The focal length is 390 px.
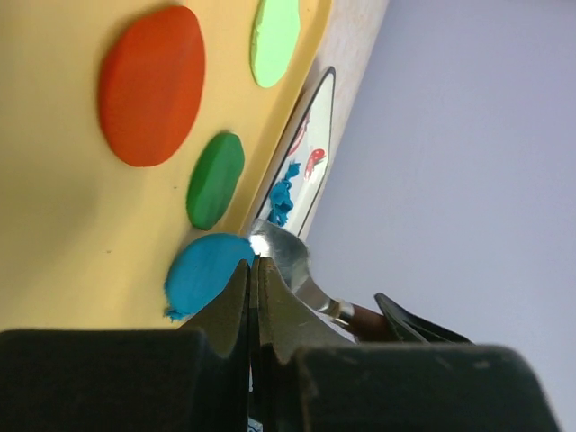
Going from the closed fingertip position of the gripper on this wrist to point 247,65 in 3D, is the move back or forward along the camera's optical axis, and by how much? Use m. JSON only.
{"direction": "forward", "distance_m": 0.069}

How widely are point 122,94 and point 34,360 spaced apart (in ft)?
0.361

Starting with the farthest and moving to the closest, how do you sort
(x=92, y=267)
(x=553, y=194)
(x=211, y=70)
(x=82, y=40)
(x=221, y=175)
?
(x=553, y=194), (x=221, y=175), (x=211, y=70), (x=92, y=267), (x=82, y=40)

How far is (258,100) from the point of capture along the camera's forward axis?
0.253 m

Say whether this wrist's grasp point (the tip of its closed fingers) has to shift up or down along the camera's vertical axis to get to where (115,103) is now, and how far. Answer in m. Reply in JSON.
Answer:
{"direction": "up", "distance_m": 0.055}

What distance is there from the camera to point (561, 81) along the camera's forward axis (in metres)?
0.712

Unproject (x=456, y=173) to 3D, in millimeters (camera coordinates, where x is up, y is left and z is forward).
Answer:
(83, -325, 778)

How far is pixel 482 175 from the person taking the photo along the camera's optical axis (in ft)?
2.522

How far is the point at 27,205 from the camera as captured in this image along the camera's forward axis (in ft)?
0.344

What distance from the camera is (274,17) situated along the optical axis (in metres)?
0.217

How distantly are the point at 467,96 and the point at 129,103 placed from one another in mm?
757

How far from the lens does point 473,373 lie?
0.109ft

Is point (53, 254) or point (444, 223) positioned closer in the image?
point (53, 254)

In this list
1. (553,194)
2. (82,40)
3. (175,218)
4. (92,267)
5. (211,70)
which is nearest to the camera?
(82,40)

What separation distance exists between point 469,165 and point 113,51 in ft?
2.525

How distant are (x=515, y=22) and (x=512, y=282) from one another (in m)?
0.477

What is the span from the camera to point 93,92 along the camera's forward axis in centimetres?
11.3

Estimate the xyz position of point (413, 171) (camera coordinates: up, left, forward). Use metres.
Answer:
(0.089, -0.248, 0.796)

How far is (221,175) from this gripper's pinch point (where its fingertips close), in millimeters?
92

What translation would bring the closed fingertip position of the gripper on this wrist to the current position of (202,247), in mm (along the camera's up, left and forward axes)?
(1, 37, 70)

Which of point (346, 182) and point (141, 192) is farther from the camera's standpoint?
point (346, 182)

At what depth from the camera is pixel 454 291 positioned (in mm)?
819

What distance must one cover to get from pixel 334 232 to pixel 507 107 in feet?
1.309

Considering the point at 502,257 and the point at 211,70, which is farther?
the point at 502,257

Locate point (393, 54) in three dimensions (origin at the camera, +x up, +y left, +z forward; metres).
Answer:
(0.313, -0.203, 0.767)

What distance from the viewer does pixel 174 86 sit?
0.486 ft

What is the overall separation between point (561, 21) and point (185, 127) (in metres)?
0.791
